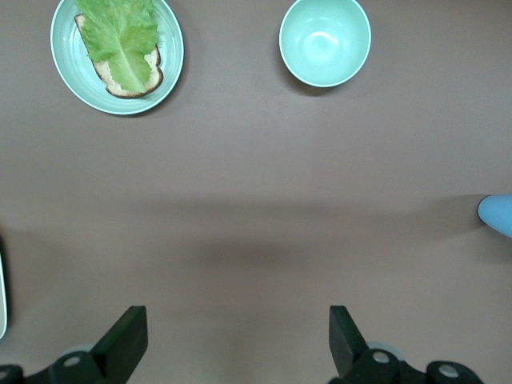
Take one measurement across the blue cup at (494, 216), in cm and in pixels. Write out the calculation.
Real size ≈ 6.3 cm
Opposite edges: (494, 194), (494, 230)
Size in the image = 230 - 194 = 36 px
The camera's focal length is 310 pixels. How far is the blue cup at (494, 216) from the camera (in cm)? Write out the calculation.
Depth = focal length × real size / size in the image = 310 × 6.3 / 36 = 54.2 cm
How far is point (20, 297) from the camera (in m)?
0.572
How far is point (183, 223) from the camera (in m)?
0.555
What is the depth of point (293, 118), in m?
0.526
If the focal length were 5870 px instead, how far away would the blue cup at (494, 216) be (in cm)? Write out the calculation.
Depth = focal length × real size / size in the image = 5870 × 6.3 / 36 = 1027.2 cm
